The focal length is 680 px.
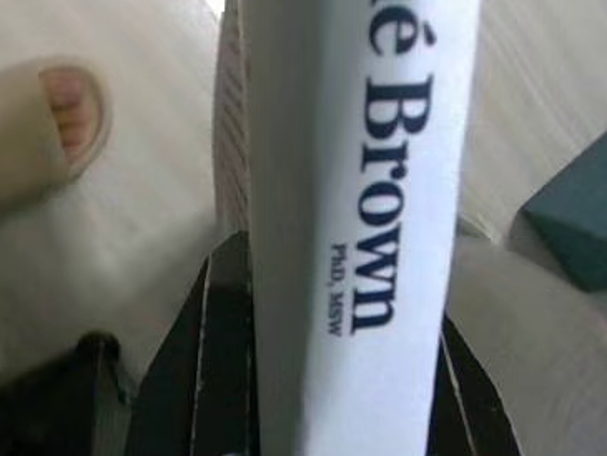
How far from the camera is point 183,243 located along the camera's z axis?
0.638 meters

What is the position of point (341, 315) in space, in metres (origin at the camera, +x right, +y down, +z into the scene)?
(0.003, 0.007, 0.058)

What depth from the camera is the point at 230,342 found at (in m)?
0.074

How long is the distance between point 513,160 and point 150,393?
2.150ft

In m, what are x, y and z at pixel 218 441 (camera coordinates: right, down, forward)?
(-0.008, 0.020, 0.066)

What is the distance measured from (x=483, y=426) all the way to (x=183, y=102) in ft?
1.857

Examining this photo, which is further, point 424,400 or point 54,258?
point 54,258

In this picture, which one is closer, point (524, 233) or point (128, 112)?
point (128, 112)

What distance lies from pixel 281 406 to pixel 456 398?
0.075 ft

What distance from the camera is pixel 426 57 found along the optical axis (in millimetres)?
52

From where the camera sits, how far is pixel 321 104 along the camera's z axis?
5.2cm

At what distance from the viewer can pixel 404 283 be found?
0.058 m

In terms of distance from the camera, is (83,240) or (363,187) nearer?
(363,187)

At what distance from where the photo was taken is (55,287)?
2.031 ft

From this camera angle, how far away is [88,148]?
1.893 feet

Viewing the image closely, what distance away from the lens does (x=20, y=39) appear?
56.0cm

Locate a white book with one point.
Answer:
(368, 118)

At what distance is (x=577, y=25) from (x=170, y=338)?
68.2cm
